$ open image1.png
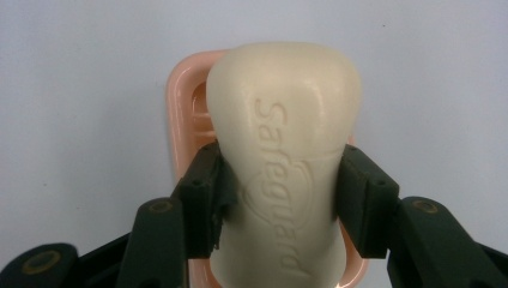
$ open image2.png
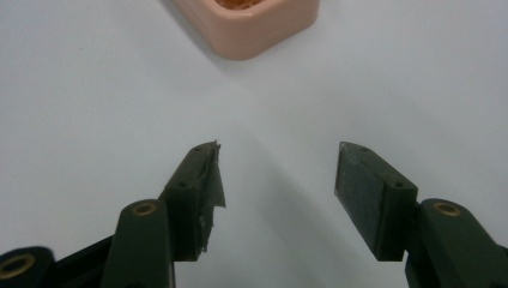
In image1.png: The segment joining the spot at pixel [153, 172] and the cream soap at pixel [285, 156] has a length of 9.2 centimetres.
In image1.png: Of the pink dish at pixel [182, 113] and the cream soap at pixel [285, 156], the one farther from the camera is the pink dish.
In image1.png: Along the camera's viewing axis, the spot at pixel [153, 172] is 14.4 centimetres out.
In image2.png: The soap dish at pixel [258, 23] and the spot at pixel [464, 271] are 14.2 centimetres apart.
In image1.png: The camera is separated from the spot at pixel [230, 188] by 8.4 centimetres.
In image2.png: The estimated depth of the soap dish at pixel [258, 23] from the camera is 14.9 centimetres.
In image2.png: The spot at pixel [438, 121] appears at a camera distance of 15.5 centimetres.
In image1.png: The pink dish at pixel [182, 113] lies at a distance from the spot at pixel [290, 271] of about 7.8 centimetres.
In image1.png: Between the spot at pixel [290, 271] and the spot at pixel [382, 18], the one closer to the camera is the spot at pixel [290, 271].
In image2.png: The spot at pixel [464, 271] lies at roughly 4.8 centimetres from the camera.
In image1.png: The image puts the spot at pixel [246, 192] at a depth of 8.3 centimetres.
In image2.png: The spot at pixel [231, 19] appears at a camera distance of 14.1 centimetres.
